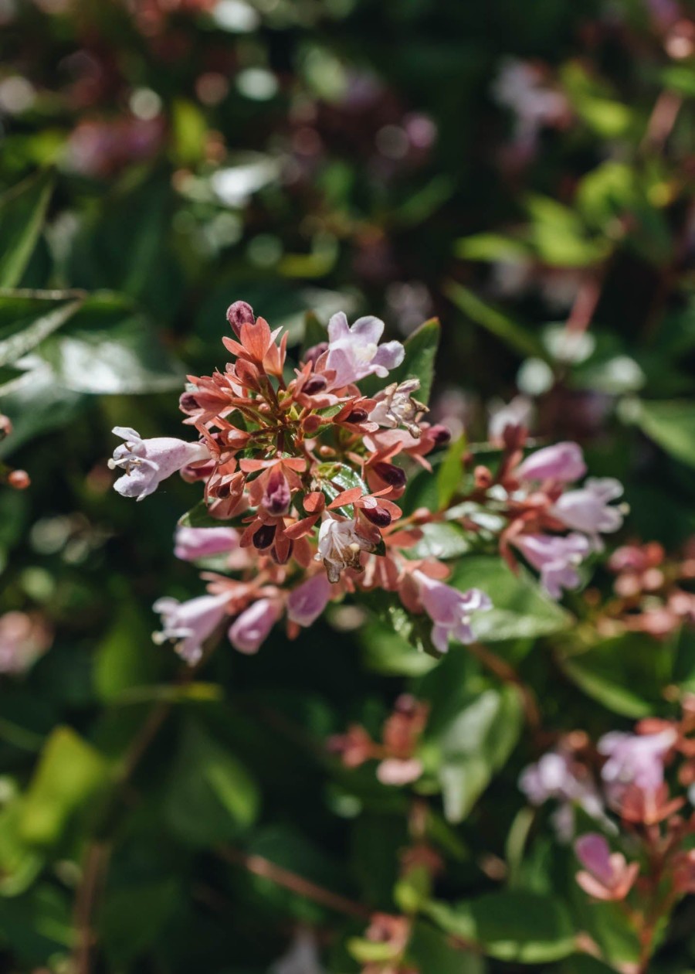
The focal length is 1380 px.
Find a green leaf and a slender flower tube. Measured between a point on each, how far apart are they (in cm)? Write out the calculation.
Green leaf: pixel (510, 925), depth ≈ 26.6 cm
Slender flower tube: pixel (150, 461), depth ≈ 20.9 cm
Gap across the image ≈ 10.7 cm
Depth gap = 26.6 − 20.9 = 5.7 cm
Distance = √(gap across the image² + depth gap²) = √(10.7² + 5.7²) = 12.1 cm
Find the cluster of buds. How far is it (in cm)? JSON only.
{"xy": [344, 492], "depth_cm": 20.5}
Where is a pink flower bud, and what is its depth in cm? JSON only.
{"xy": [253, 626], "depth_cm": 22.7}
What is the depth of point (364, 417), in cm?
20.6
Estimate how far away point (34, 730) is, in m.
0.324
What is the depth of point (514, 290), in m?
0.376
